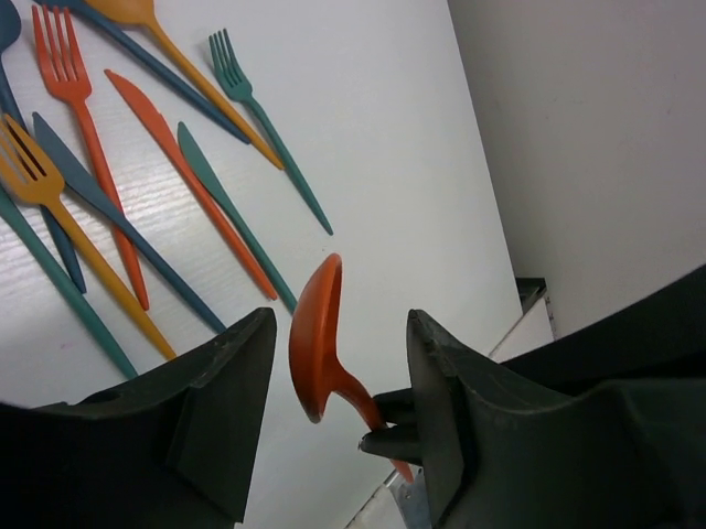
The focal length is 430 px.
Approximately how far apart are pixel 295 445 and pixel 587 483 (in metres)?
0.345

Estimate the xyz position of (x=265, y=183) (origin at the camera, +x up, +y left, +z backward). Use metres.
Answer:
(0.068, 0.071, -0.337)

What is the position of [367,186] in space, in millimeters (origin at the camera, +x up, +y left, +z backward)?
(81, -11, -417)

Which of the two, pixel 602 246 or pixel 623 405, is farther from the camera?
pixel 602 246

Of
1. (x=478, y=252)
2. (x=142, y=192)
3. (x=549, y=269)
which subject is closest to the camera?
(x=142, y=192)

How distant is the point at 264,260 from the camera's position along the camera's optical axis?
33.2 cm

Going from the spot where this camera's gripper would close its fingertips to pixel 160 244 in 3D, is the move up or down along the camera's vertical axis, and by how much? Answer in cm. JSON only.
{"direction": "up", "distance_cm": 3.4}

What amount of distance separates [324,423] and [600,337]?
0.959 feet

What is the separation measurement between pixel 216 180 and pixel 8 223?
0.407 ft

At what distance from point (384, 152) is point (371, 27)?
0.407ft

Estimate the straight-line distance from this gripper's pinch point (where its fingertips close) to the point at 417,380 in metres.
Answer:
0.040

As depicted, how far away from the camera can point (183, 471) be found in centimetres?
7.2

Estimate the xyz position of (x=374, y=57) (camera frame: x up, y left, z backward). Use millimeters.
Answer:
(212, -18, -427)

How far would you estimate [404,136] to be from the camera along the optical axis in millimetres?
456

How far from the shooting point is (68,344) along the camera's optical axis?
24.5cm

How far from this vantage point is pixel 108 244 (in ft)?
0.851

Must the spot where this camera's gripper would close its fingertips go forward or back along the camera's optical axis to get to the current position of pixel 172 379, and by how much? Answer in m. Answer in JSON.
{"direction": "back", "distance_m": 0.064}

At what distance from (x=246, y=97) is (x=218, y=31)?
4.6 centimetres

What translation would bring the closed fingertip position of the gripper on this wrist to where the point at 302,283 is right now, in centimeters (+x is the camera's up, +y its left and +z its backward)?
(0.5, 3.9, -21.1)

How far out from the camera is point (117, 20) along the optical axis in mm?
258

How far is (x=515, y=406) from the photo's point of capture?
66 mm

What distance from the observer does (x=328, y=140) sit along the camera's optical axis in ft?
1.256

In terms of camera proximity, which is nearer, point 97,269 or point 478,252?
point 97,269

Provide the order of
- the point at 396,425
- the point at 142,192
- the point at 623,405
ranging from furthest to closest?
the point at 142,192 → the point at 396,425 → the point at 623,405

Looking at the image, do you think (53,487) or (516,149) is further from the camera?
(516,149)

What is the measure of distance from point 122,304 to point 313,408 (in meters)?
0.200

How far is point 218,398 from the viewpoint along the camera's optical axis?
0.294 ft
